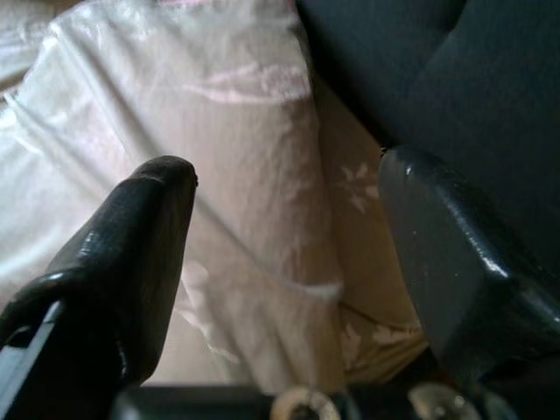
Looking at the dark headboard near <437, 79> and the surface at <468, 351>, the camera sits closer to the surface at <468, 351>.
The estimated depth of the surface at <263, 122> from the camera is 32.7 centimetres.
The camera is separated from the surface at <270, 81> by 36.3 centimetres.
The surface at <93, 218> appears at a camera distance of 6.3 centimetres.
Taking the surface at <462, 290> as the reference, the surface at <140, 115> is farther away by 28.5 centimetres.
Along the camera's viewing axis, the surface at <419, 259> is 7.7 centimetres out.
